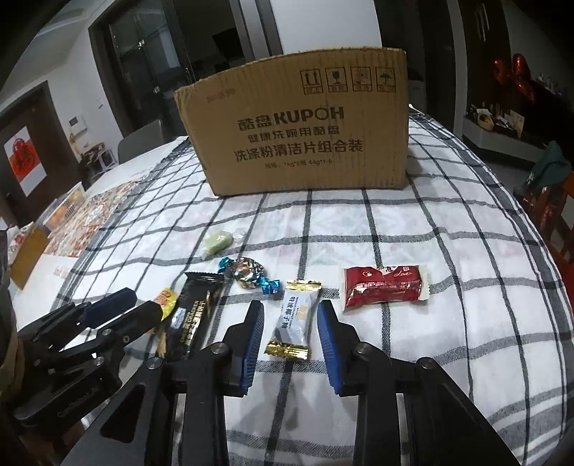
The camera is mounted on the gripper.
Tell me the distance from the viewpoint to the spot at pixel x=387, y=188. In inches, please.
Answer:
Approximately 8.8in.
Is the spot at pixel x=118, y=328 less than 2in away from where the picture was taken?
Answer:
No.
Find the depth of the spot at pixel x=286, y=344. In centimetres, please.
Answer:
12.6cm, roughly.
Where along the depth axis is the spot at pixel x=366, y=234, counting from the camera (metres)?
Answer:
Maybe 0.186m.
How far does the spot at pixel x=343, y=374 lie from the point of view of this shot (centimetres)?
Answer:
6.8cm, roughly.
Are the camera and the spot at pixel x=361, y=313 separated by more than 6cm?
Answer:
Yes.
